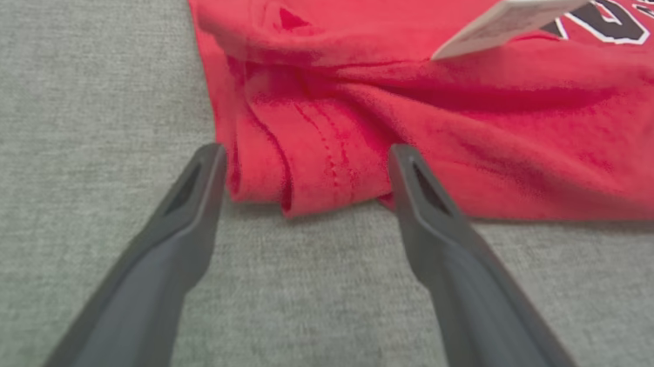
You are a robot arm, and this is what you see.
how far away is point x=440, y=218 from the camera in this shot
Use mm. No need to be exact. Answer: 82 millimeters
I'm wondering how far point x=402, y=53 is from point x=440, y=218. Use mm. No need to be exact. Answer: 58 millimeters
Depth estimate for point x=589, y=133, please. Use mm. No need to be exact. Answer: 133 millimeters
Which is nearer in depth, point x=532, y=121 or point x=158, y=25? Answer: point x=532, y=121
What's the depth of point x=484, y=229 in this frame? Use mm. No need to be exact. Answer: 135 millimeters
Does point x=402, y=53 lie beyond 80 millimeters of the camera? Answer: yep
